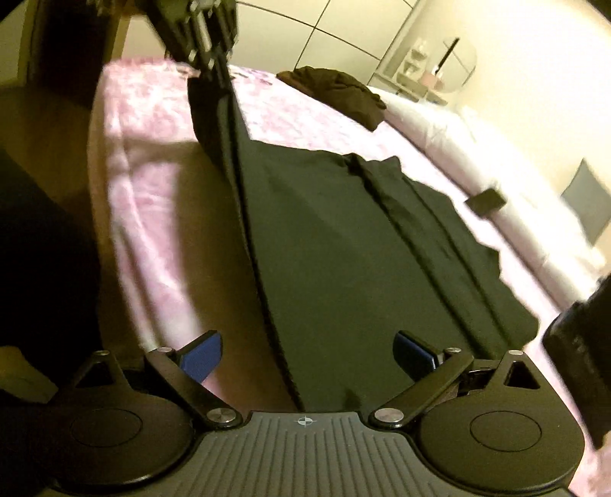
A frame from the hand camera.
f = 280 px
Could you estimate how much farther the point at (293, 140) is from the camera than the point at (334, 274)? I need it in centimetres. Number only.
Answer: 20.0
Distance of the point at (334, 274) relative to the point at (380, 148)? I need it in centimetres. Number only.
Answer: 56.4
What's the depth to the point at (320, 479)? I need it in centimetres. Number only.
Answer: 4.0
Say the depth of the point at (526, 111). I need it in centimetres. Number only.
Answer: 132.4
